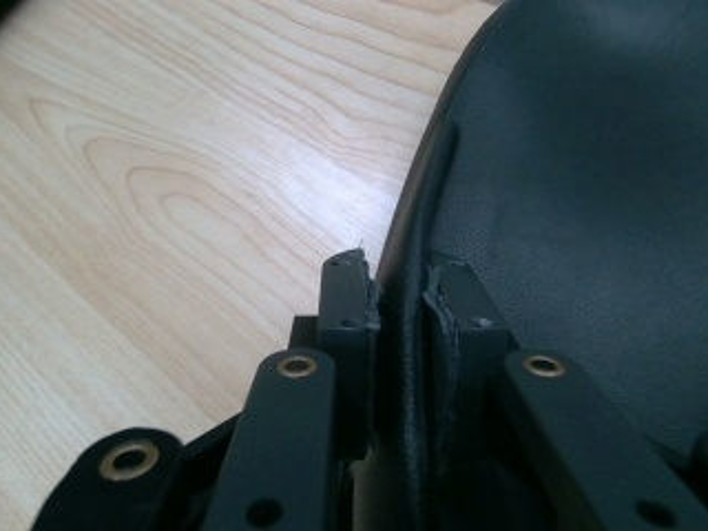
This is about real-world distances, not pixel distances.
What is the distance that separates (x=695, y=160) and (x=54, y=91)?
0.25m

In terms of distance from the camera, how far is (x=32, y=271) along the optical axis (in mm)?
183

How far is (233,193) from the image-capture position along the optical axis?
17.4cm

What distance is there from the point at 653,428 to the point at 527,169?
78mm

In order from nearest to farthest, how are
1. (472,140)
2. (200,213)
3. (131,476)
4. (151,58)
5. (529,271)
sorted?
(131,476) → (529,271) → (472,140) → (200,213) → (151,58)

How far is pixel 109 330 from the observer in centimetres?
16.6

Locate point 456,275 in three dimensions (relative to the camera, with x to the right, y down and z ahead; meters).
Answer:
(0.020, 0.002, 0.091)

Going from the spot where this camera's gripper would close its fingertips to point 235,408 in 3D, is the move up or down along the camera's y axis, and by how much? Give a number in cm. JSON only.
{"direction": "down", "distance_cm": 3.7}

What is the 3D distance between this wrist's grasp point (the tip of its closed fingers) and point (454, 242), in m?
0.04

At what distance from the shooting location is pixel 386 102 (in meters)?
0.17

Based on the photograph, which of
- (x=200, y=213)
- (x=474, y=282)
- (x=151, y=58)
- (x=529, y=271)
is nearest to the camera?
(x=474, y=282)

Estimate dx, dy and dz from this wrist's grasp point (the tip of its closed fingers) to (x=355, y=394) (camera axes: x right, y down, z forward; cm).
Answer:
(-0.8, 1.4, -3.6)

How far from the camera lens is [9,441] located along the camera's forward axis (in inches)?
6.30

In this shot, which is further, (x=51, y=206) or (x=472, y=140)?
(x=51, y=206)

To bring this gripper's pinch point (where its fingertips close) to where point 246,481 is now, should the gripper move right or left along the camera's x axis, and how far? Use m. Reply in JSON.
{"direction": "left", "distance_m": 0.020}

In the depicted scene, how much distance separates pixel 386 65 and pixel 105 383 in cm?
14.9

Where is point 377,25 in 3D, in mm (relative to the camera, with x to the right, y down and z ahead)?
(9, -93, 186)

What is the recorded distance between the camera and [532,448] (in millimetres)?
59

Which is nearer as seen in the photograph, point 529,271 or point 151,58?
point 529,271

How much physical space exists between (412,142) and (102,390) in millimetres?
133

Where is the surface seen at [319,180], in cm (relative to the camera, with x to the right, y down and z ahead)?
(-1.2, -3.0, 16.8)

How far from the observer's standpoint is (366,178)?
6.45 inches

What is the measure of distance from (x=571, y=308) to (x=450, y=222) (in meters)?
0.04

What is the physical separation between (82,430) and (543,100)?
0.18m

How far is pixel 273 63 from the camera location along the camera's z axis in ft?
0.63

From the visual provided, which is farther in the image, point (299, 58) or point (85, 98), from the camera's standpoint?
point (85, 98)

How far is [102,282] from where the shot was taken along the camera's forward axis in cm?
17.4
